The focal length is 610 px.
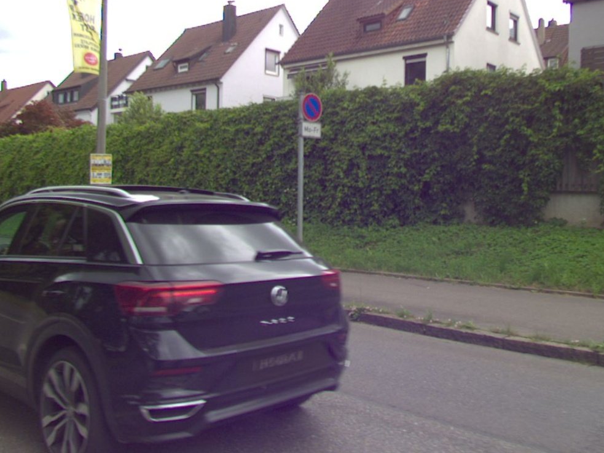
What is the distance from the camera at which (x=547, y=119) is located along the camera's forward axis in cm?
1071

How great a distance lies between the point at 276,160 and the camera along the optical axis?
50.2 feet

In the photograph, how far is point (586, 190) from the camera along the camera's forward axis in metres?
10.6

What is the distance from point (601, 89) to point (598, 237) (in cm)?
247

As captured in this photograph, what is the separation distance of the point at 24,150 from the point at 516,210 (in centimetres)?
2154

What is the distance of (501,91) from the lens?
37.1ft

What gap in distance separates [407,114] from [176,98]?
27747 millimetres

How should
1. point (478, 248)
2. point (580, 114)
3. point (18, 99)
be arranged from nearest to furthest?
point (580, 114) → point (478, 248) → point (18, 99)

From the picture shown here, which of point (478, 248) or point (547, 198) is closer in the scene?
point (547, 198)

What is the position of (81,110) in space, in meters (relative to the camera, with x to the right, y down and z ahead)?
(-16.32, -8.43, 46.13)

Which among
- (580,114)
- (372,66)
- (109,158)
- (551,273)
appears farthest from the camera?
(372,66)

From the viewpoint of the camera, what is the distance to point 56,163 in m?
23.8

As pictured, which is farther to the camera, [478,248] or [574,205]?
[478,248]

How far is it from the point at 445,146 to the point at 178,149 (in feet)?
29.4

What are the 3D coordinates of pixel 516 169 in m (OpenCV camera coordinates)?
(4.04, -1.04, 11.28)

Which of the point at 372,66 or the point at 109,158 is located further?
the point at 372,66

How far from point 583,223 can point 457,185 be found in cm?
253

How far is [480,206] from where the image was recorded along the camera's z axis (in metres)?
11.9

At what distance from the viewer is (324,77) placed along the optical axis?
27.0 meters

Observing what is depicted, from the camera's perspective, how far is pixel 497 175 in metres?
11.5

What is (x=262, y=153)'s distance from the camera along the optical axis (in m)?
15.6

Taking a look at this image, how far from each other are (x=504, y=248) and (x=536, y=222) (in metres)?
0.78

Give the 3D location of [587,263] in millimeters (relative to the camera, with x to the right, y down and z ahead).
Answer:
(4297, 542, 9050)
